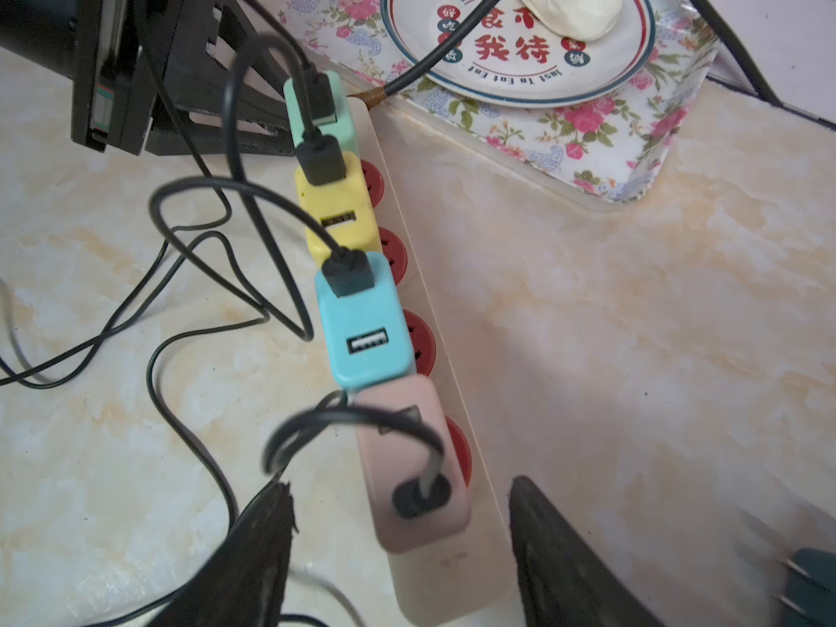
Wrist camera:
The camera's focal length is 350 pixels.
**Question:** How much do the fingers need to go left or right to get in line with the floral tray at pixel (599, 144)?
a: left 5.3 inches
b: right 5.3 inches
**Answer:** b

**Question:** What vertical correction in the tool frame aligns the tool tip with the power strip?
a: up 2.0 inches
b: down 2.0 inches
**Answer:** b

**Question:** How close are the fingertips to the plate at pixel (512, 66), distance-wise?
a: 18.9 inches
b: 11.3 inches
**Answer:** b

**Question:** What is the up/down distance the TCP must travel in the tool frame to align with the pink charger?
**Answer:** up 0.5 inches

